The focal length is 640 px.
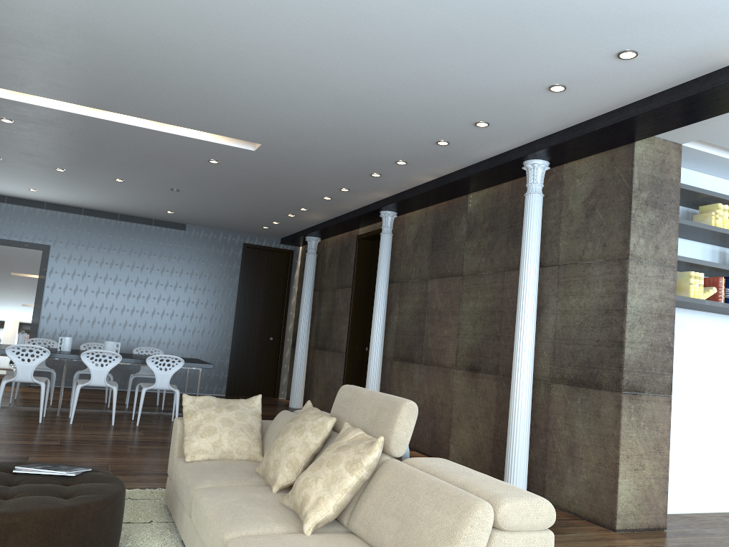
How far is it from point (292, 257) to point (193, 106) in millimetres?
6962

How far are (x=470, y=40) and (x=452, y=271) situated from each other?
12.0ft

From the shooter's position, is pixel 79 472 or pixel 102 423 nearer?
pixel 79 472

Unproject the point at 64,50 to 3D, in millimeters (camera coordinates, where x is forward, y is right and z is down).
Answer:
(4409, -2078, -1545)

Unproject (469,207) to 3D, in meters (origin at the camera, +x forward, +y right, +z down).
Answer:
(6.94, 1.15, -0.72)

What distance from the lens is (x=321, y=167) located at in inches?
268

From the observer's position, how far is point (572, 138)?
491 cm

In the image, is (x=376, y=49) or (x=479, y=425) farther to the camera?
(x=479, y=425)

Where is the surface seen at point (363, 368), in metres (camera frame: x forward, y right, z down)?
(9.50, -0.02, 1.42)

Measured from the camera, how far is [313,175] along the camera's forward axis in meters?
7.17

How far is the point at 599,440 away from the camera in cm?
484

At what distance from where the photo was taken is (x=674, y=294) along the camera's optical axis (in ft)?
16.3

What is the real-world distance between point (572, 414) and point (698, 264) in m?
1.58

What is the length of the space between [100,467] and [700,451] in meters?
5.07

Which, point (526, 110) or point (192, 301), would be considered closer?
point (526, 110)

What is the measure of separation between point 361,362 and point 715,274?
17.2 ft

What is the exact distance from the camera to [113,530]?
9.96 feet

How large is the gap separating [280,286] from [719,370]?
8039 millimetres

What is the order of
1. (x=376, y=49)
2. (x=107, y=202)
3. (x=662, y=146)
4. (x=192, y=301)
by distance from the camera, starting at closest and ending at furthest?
(x=376, y=49) < (x=662, y=146) < (x=107, y=202) < (x=192, y=301)

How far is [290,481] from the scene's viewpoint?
127 inches

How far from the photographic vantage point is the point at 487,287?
21.1ft

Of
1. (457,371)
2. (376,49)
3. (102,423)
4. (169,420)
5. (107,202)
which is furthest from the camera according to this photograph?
(107,202)

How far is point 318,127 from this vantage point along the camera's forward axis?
5.52 m
